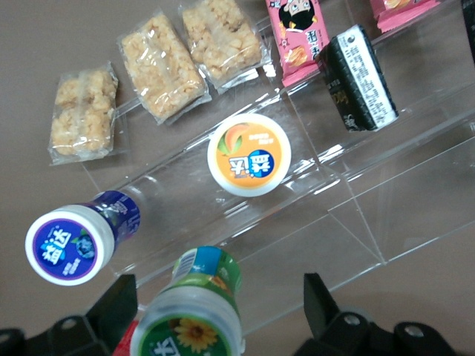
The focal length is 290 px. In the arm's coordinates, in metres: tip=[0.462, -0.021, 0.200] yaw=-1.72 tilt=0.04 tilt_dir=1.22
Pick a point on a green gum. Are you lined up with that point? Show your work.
Green gum: at (194, 315)
Spot straight below the gripper: (240, 200)
Error right in the picture: about -0.011 m
Error up in the picture: about -0.009 m
Picture right, in the arm's axes = (cos(yaw), sin(yaw)) = (cos(-1.72), sin(-1.72)) = (-0.149, -0.989)
Picture up, in the arm's axes = (-sin(yaw), cos(yaw)) = (0.989, -0.149)
Move = error right * picture right + error up * picture up = -0.011 * (-0.149, -0.989) + (-0.009) * (0.989, -0.149) = (-0.007, 0.012) m
Goal = tip + move = (0.462, -0.021) + (-0.007, 0.012) = (0.455, -0.009) m
Distance to move = sqrt((-0.007)^2 + 0.012^2) = 0.014 m
Lined up (within 0.02 m)? 0.014 < 0.02, so yes
